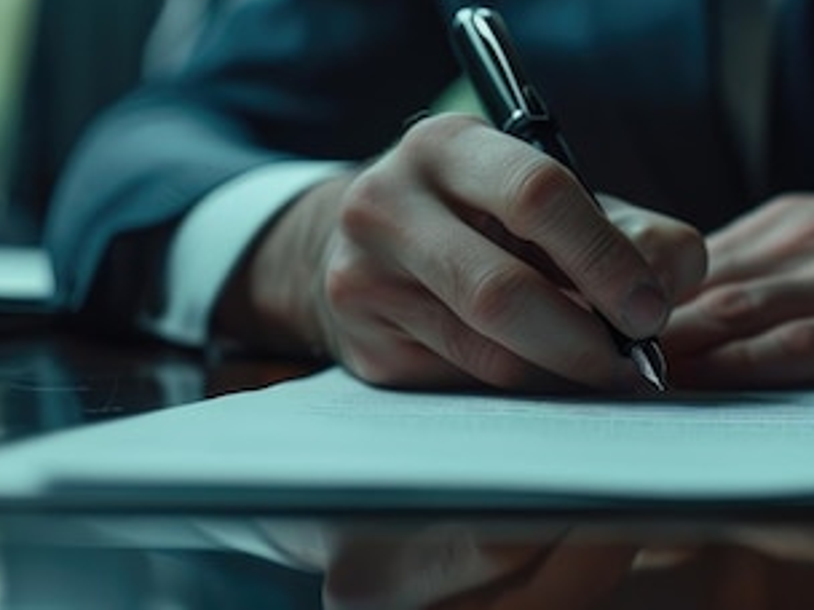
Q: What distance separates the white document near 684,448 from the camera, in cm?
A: It's 47.1 cm away.
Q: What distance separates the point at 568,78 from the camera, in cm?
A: It's 82.0 cm away.
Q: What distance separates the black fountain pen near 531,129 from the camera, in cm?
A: It's 58.1 cm away.
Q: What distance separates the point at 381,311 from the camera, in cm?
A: It's 56.0 cm away.
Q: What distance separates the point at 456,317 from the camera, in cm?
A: It's 55.2 cm away.
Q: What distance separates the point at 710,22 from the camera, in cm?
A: It's 81.3 cm away.
